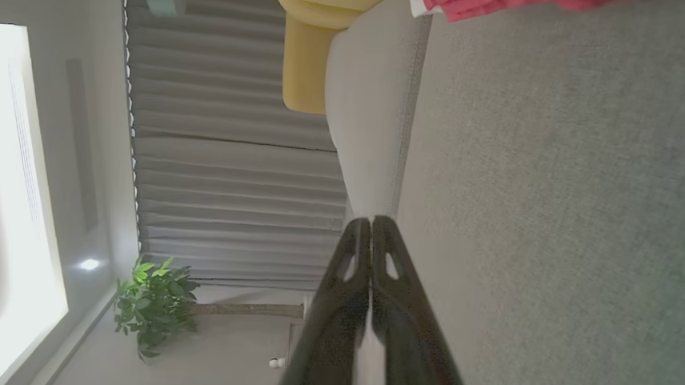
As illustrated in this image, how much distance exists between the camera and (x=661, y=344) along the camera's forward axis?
0.122 m

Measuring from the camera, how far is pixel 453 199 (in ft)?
0.910

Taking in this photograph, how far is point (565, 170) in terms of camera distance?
0.169 metres

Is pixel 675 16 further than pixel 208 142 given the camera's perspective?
No

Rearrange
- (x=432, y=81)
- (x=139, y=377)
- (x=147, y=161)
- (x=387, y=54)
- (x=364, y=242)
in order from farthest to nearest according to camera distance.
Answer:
(x=147, y=161) → (x=139, y=377) → (x=387, y=54) → (x=432, y=81) → (x=364, y=242)

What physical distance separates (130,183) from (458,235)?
13.585 ft

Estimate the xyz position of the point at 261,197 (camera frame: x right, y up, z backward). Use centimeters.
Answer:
(-84.1, -5.2, -416.1)

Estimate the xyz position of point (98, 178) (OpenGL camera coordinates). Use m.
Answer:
(-2.235, 0.131, -3.735)

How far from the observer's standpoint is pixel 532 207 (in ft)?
0.620

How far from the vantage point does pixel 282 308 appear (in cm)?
386.1

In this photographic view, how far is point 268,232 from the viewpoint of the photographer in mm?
4285

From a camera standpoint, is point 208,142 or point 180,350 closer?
point 180,350

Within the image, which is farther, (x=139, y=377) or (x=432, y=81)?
(x=139, y=377)

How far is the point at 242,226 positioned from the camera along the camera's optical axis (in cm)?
422.3

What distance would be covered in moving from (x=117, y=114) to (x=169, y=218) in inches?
42.97

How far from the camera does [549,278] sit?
173mm

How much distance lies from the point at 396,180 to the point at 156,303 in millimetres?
3552

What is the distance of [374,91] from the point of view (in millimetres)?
794

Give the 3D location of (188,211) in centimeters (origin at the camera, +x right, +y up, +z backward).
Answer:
(-156.2, -19.7, -410.4)

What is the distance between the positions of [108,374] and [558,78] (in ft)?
12.369

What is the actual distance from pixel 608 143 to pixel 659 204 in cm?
3.2

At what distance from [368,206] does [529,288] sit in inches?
24.04

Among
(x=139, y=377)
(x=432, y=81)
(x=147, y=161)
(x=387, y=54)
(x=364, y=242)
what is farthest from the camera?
(x=147, y=161)
